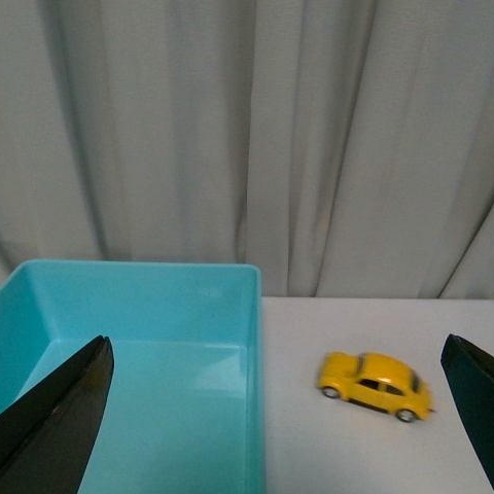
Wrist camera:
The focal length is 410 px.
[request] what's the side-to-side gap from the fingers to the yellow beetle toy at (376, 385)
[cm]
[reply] 12.6cm to the right
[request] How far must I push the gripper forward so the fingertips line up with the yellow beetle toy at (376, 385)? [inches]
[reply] about 7.7in
